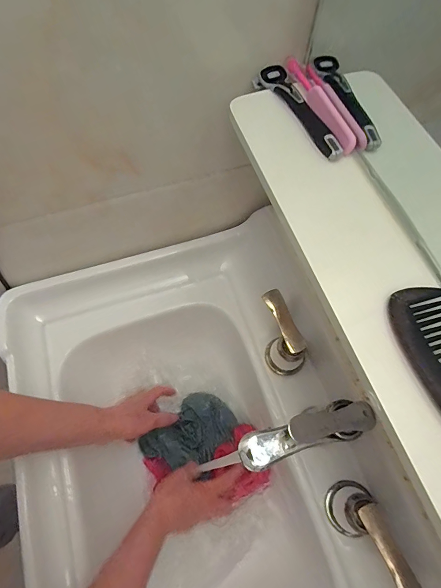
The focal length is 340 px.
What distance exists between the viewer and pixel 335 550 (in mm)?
447

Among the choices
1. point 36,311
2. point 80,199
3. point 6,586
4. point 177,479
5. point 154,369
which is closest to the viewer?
point 80,199

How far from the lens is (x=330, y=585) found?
45.9 centimetres

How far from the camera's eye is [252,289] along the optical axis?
1.869 ft

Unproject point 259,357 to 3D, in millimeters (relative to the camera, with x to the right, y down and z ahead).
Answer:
(64, 105, 558)

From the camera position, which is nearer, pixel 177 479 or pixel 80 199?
pixel 80 199

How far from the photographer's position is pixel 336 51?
1.227 ft

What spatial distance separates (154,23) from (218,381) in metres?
0.513

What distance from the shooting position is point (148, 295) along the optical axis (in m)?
0.585

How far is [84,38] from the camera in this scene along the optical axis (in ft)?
0.952

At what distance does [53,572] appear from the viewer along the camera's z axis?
0.412 m

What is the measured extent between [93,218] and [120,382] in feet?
0.951

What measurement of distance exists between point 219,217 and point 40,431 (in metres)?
0.391

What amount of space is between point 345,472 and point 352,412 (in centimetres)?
21.1

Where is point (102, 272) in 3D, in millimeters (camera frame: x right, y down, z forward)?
(-196, -36, 563)

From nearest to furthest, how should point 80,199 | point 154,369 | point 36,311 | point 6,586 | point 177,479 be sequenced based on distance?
point 80,199 → point 177,479 → point 36,311 → point 154,369 → point 6,586

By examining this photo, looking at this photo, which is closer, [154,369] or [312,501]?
[312,501]

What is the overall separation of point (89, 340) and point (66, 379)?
75 mm

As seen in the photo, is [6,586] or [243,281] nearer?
[243,281]

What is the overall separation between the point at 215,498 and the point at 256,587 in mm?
132

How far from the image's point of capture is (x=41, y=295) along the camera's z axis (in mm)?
543

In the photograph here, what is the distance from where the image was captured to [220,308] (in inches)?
23.15

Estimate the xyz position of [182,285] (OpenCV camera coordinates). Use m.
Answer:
(-0.066, -0.014, 0.589)
